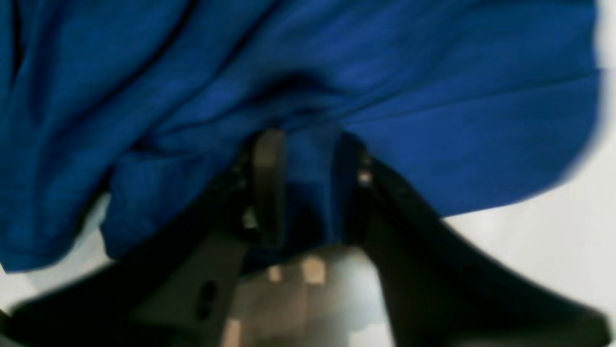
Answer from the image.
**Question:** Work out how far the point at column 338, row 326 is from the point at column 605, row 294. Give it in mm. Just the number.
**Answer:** 141

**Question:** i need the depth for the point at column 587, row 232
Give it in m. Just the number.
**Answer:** 0.13

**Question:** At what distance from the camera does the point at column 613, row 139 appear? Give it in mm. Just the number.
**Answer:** 123

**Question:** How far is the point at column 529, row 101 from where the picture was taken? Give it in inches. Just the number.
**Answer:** 5

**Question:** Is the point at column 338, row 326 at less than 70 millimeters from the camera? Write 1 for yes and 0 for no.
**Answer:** 0

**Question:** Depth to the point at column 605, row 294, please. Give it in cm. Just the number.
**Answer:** 13

